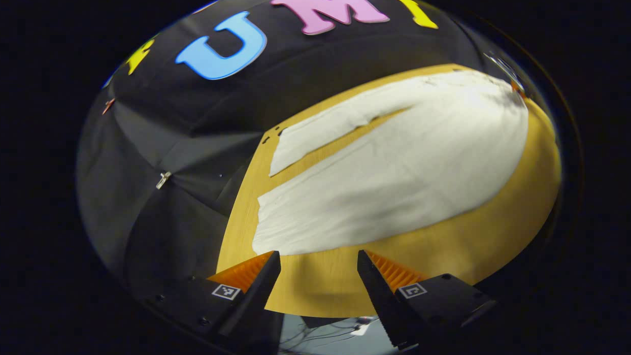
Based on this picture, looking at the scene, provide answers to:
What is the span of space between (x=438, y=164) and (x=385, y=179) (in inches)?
3.26

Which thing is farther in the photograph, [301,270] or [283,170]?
[283,170]

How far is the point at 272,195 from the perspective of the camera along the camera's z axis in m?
0.319

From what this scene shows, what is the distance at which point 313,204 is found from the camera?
246 millimetres

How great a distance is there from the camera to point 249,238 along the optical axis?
0.269 meters

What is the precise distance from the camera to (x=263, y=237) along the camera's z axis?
249 mm

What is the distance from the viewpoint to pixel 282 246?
0.714ft

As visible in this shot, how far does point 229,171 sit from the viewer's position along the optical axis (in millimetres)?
718

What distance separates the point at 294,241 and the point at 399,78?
0.658m

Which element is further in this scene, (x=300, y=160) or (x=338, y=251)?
(x=300, y=160)

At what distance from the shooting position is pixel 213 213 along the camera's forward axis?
0.657 metres

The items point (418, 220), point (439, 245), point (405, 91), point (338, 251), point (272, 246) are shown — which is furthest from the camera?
point (405, 91)

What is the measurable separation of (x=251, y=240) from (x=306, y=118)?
48.2 centimetres

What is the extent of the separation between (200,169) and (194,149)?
11.3cm

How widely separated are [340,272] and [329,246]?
1.65 inches

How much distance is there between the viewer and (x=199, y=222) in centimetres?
59.5

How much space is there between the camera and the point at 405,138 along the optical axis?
0.241 meters

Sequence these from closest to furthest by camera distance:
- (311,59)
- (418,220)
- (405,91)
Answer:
(418,220)
(405,91)
(311,59)

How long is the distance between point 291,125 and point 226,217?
22.72 inches

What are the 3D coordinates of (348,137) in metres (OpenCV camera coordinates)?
(0.071, -0.098, 0.334)

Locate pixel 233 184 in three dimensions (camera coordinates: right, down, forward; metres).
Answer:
(-0.408, 0.038, 0.732)

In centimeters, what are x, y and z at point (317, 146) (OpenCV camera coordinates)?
(0.5, -8.2, 36.7)

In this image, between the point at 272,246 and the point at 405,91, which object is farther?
the point at 405,91
